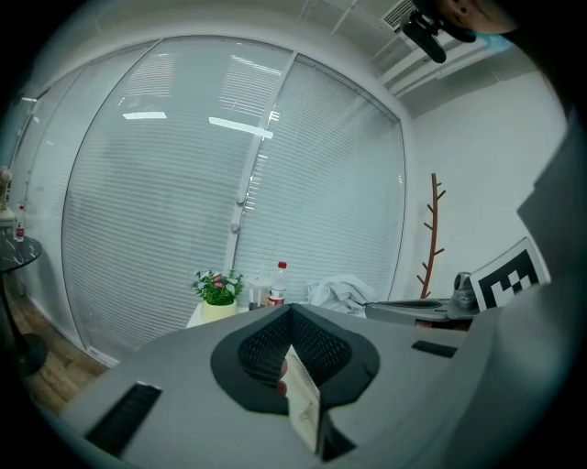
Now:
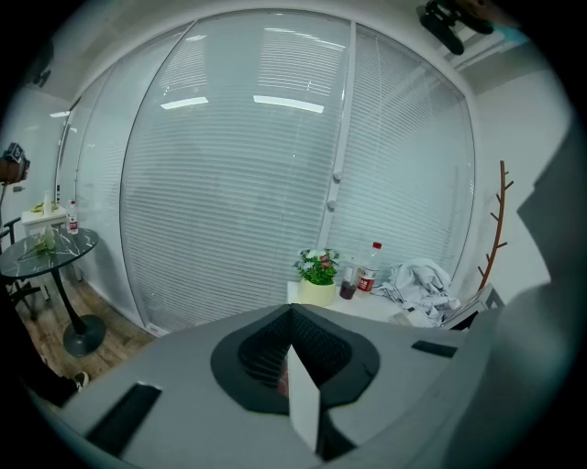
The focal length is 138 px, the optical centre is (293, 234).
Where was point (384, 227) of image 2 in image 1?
[296, 246]
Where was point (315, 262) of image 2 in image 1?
[207, 283]
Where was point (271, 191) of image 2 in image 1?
[181, 215]
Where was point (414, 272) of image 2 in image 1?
[331, 289]
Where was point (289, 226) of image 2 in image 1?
[197, 249]
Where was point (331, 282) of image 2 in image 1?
[231, 303]
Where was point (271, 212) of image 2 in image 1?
[180, 235]
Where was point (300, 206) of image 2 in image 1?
[207, 229]
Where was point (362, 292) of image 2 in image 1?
hidden
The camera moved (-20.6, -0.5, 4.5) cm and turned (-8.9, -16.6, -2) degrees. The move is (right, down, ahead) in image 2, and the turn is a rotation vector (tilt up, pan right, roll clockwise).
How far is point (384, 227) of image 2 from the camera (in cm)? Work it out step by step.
Same point in image 1: (296, 246)
Lens distortion: too large to triangulate
Depth by eye ≈ 53.9 cm
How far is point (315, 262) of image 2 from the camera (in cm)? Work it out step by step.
Same point in image 1: (207, 283)
Lens distortion: too large to triangulate
Depth by eye ≈ 40.5 cm
